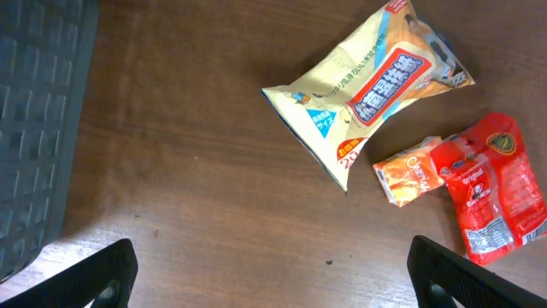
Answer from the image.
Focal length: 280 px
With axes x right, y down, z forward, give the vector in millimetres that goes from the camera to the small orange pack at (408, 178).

(146, 25, 299)

